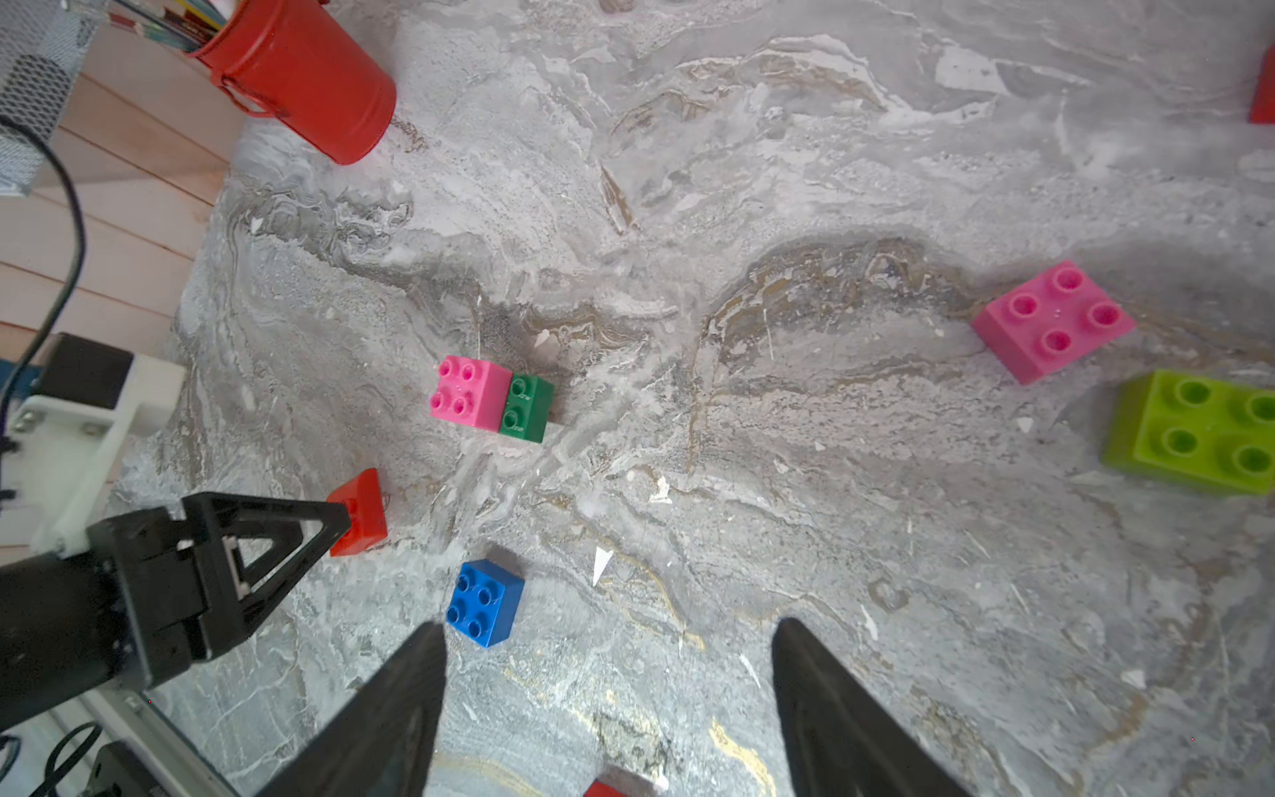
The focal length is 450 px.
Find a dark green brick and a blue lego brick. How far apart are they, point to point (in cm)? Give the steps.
Dark green brick: pixel (528, 400), depth ≈ 23.9 cm
Blue lego brick: pixel (485, 599), depth ≈ 24.3 cm
Difference across the image ≈ 10.4 cm
Depth difference = 24.3 − 23.9 = 0.4 cm
Total distance = √(difference across the image² + depth difference²) = √(10.4² + 0.4²) = 10.4 cm
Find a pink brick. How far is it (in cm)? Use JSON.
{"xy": [1056, 317], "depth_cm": 17.2}
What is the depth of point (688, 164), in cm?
27.4
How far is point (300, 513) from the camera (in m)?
0.24
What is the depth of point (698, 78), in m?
0.28
